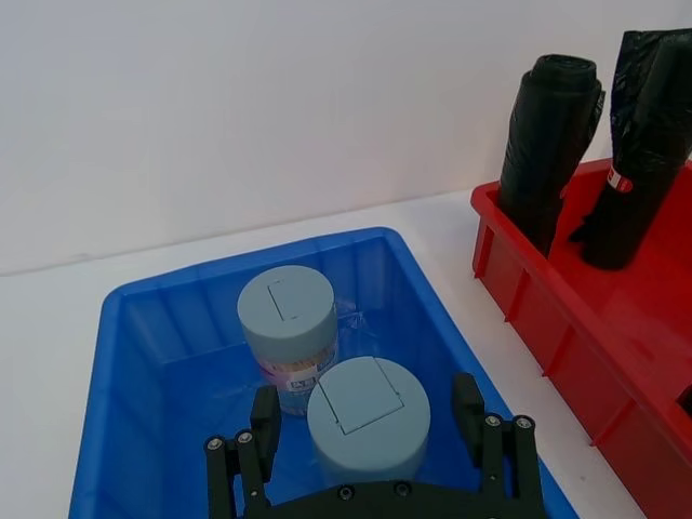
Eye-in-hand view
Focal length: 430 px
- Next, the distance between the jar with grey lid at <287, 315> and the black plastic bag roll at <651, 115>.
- about 250 mm
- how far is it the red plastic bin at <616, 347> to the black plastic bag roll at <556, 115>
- about 124 mm
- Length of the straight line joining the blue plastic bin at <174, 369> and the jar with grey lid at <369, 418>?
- about 162 mm
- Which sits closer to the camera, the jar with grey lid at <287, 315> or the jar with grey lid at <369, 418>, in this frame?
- the jar with grey lid at <369, 418>
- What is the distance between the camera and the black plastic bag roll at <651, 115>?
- about 259 mm
